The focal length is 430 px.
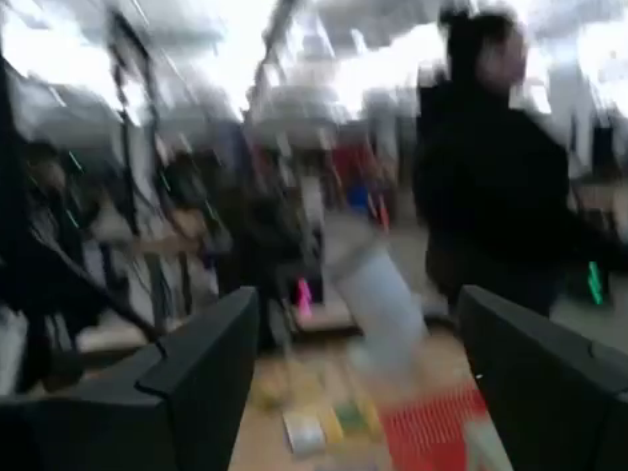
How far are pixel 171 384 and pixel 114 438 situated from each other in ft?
0.050

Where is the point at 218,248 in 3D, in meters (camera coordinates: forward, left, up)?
(0.592, 0.130, -0.018)

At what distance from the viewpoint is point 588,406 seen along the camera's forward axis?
6.2cm

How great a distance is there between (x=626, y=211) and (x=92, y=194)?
3557 millimetres

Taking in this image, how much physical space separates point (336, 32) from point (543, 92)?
6.193ft

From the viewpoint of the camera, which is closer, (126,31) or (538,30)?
(126,31)

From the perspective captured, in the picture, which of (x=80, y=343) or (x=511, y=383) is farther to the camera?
(x=80, y=343)

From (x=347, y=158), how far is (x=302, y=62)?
3.106 ft

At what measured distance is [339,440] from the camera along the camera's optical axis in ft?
1.684

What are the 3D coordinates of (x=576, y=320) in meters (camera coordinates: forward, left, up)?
(2.857, -1.763, -0.572)

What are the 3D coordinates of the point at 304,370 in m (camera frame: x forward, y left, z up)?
(0.672, 0.014, -0.208)

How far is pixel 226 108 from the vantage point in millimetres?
3788

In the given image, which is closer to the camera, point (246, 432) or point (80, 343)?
point (246, 432)

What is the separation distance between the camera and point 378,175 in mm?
4130

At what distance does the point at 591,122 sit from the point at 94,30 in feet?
13.081

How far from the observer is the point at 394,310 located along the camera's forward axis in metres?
0.667

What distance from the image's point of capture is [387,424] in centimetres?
48.1

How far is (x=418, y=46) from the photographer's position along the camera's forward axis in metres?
3.997

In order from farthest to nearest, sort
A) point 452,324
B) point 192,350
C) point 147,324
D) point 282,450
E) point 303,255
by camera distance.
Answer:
point 452,324 > point 147,324 > point 303,255 > point 282,450 > point 192,350

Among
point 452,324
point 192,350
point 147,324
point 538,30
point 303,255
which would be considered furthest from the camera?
point 538,30

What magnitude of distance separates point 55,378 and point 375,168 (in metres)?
3.665

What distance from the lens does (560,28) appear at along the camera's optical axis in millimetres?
3577

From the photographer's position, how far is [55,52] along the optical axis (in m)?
3.206
